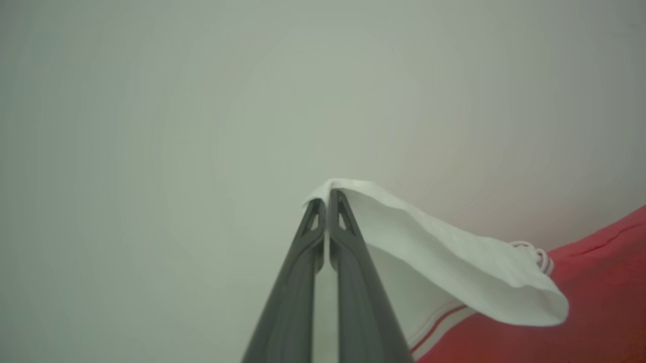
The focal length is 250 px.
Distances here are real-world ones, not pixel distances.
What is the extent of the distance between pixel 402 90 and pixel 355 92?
5.5 cm

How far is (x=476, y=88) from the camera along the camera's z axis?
0.930 ft

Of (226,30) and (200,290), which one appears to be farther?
(200,290)

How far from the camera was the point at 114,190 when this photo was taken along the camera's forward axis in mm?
254

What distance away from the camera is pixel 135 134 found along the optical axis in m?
0.252

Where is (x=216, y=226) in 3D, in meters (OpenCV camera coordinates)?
(-0.122, 0.039, 0.278)

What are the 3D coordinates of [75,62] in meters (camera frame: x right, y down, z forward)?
(-0.252, -0.133, 0.234)

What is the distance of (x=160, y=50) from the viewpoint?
9.64 inches

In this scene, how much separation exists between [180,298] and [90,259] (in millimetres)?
104

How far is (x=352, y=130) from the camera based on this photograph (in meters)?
0.280

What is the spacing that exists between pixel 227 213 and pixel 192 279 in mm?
89

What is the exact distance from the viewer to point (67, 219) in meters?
0.249

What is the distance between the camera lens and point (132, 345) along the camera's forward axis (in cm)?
27.7

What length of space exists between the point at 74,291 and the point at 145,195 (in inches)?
5.32

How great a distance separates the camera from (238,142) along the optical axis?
10.54 inches

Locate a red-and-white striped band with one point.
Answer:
(439, 323)
